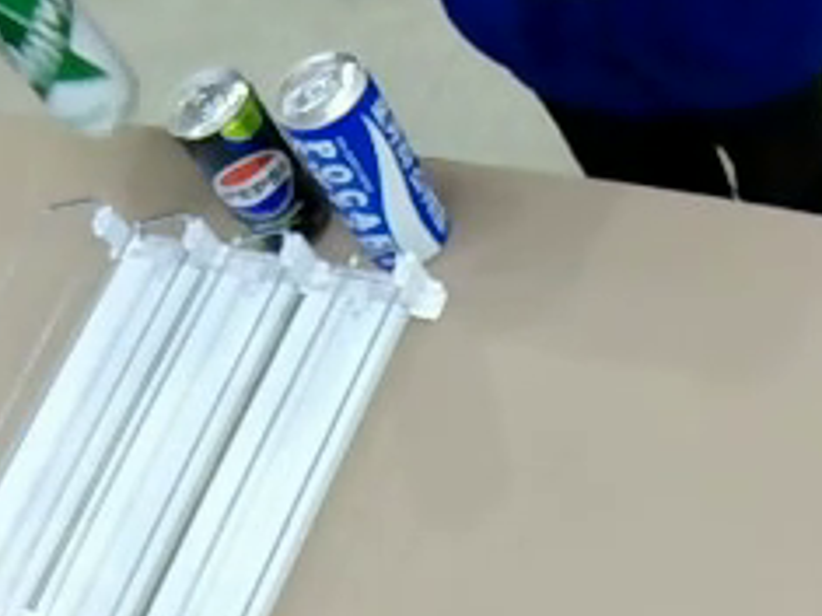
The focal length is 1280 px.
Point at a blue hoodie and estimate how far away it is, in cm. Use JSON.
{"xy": [725, 19], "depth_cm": 85.3}
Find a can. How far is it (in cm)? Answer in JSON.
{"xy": [337, 117], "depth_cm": 61.3}
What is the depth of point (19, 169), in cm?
89.4
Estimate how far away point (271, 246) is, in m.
0.753
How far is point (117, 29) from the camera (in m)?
2.376
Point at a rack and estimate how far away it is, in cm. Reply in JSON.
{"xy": [127, 526], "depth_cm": 70.8}
